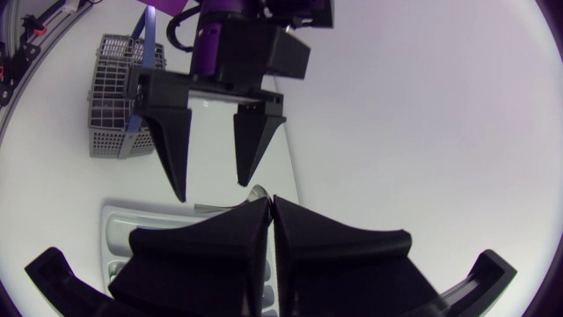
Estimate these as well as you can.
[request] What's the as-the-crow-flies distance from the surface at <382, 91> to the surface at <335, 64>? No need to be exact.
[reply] ~246 mm
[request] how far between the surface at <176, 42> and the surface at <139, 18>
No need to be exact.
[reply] ~533 mm
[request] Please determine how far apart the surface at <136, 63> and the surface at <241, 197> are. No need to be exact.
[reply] ~402 mm
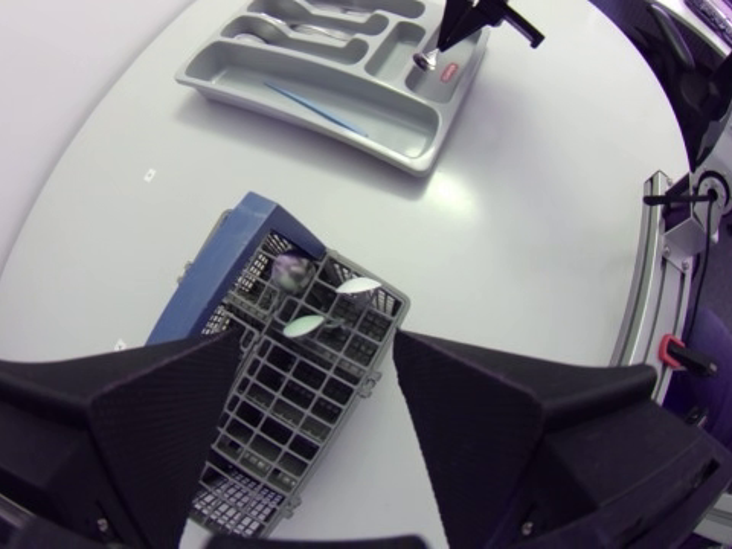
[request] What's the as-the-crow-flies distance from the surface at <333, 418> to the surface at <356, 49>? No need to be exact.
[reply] ~417 mm
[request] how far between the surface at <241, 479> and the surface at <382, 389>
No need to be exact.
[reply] ~158 mm
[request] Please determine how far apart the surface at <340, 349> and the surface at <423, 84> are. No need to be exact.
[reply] ~348 mm
